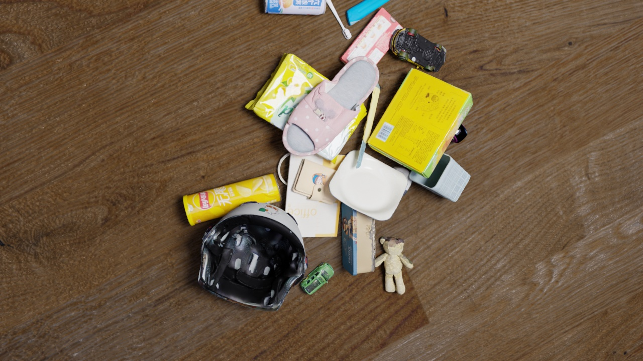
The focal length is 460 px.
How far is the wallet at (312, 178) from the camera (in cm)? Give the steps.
Opposite edges: (292, 185), (337, 201)
True size ≈ 11.2 cm
Size in the image = √((337 - 292)² + (201 - 185)²) = 48 px
Distance from the camera = focal length · true size / size in the image = 460 · 11.2 / 48 = 107.3 cm
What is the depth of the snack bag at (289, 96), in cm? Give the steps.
Opposite edges: (267, 79), (349, 138)
True size ≈ 23.1 cm
Size in the image = √((349 - 267)² + (138 - 79)²) = 101 px
Distance from the camera = focal length · true size / size in the image = 460 · 23.1 / 101 = 105.2 cm
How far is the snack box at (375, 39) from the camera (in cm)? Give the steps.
Opposite edges: (386, 10), (344, 63)
True size ≈ 15.8 cm
Size in the image = √((386 - 344)² + (63 - 10)²) = 68 px
Distance from the camera = focal length · true size / size in the image = 460 · 15.8 / 68 = 106.9 cm
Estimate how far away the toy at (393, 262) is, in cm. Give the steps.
Opposite edges: (393, 237), (393, 292)
True size ≈ 14.1 cm
Size in the image = 292 - 237 = 55 px
Distance from the camera = focal length · true size / size in the image = 460 · 14.1 / 55 = 117.9 cm
